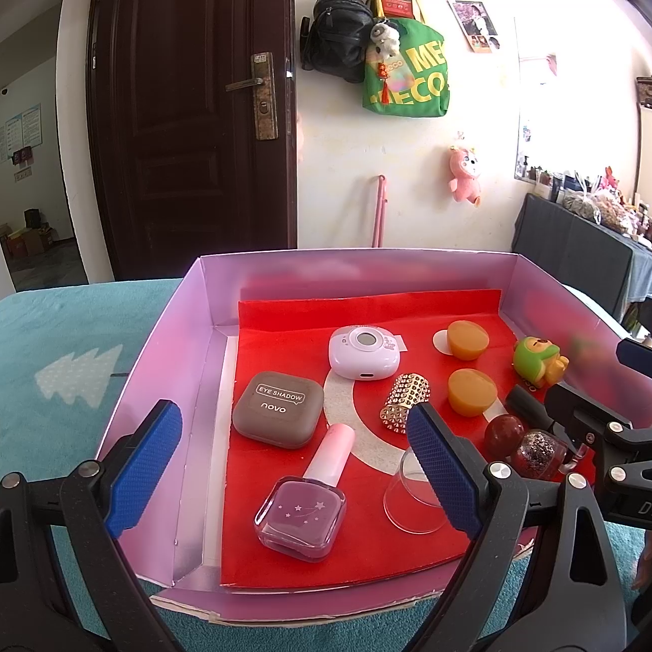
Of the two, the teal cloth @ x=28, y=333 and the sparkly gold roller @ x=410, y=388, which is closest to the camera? sparkly gold roller
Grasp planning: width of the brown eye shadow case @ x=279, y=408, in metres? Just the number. 0.047
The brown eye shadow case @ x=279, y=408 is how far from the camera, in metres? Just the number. 0.171
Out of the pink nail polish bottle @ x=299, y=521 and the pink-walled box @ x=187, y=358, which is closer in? pink nail polish bottle
